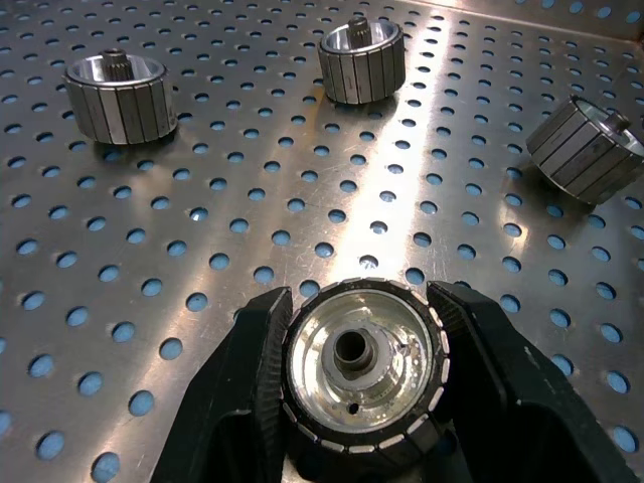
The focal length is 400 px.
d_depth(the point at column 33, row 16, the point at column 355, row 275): 4.3 in
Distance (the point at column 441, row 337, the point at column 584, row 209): 4.9 in
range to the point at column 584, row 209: 6.5 in
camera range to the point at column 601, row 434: 2.3 in
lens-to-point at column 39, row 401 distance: 4.2 in
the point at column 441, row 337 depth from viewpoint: 3.3 in
